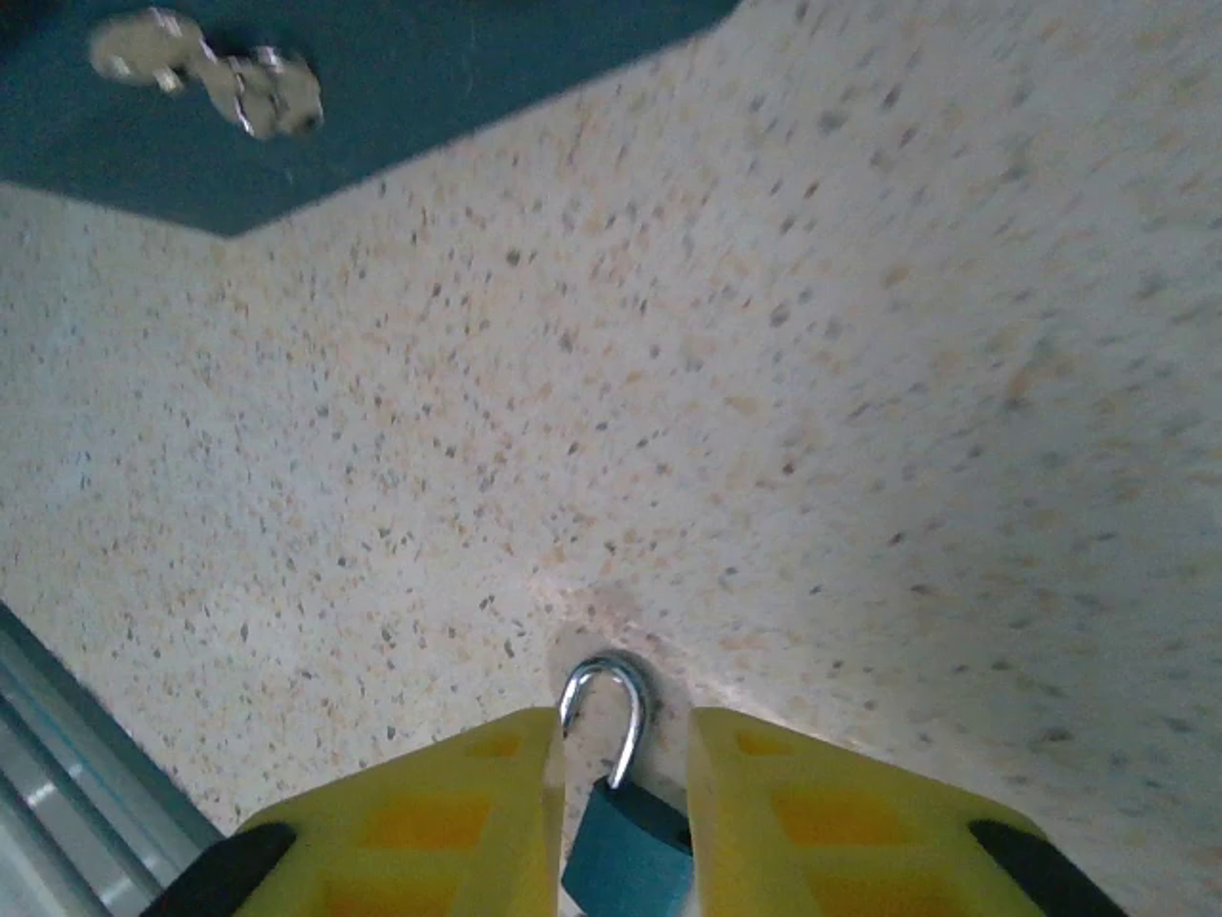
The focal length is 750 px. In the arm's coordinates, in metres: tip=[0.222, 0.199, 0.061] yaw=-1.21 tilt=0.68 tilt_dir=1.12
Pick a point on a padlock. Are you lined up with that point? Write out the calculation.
Padlock: pixel (631, 858)
Spot straight below the gripper: (761, 654)
Error right in the picture ≈ -0.024 m
Error up in the picture ≈ -0.040 m
Picture right, in the arm's axes = (cos(yaw), sin(yaw)) = (cos(-1.21), sin(-1.21)) = (0.353, -0.936)
Picture up, in the arm's axes = (-sin(yaw), cos(yaw)) = (0.936, 0.353)
Move = error right * picture right + error up * picture up = -0.024 * (0.353, -0.936) + (-0.040) * (0.936, 0.353) = (-0.046, 0.008) m
Goal = tip + move = (0.222, 0.199) + (-0.046, 0.008) = (0.176, 0.207) m
Length of the move = sqrt((-0.046)^2 + 0.008^2) = 0.047 m
Lined up (within 0.02 m)? 0.047 >= 0.02, so no
